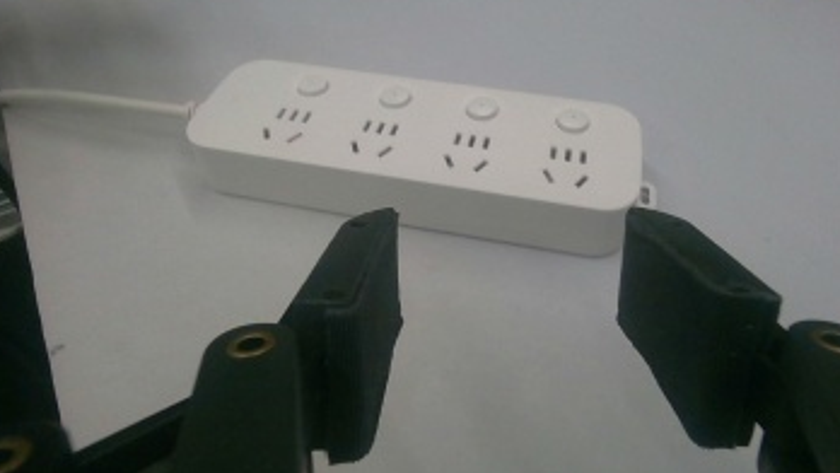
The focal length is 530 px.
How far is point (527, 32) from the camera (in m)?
0.34
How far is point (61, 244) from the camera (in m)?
0.23
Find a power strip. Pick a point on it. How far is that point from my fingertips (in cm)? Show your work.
Where the fingertips would meet: at (497, 245), depth ≈ 11.2 cm
Power strip: at (500, 165), depth ≈ 22.0 cm
Forward = object depth - fingertip depth = 22.0 - 11.2 = 10.8 cm
Right of the fingertips ≈ 1.0 cm
Down from the fingertips ≈ -2.7 cm
Total distance = sqrt(forward^2 + right^2 + down^2) = sqrt(10.8^2 + 1.0^2 + (-2.7)^2) = 11.2 cm
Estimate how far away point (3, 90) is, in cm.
28.8
